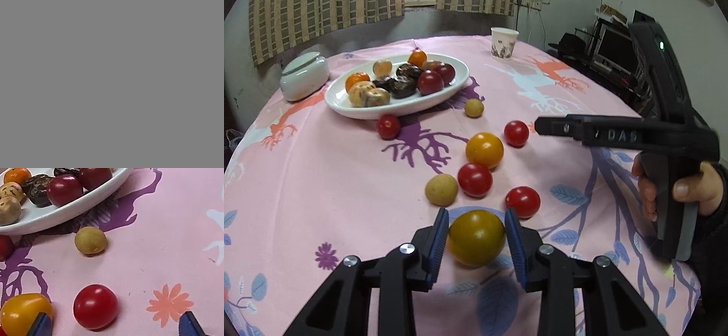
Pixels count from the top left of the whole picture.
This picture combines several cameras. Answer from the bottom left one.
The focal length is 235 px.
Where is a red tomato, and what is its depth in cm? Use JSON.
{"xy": [94, 306], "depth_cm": 15.3}
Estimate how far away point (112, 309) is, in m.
0.156
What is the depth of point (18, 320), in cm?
15.2
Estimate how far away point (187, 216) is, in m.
0.218
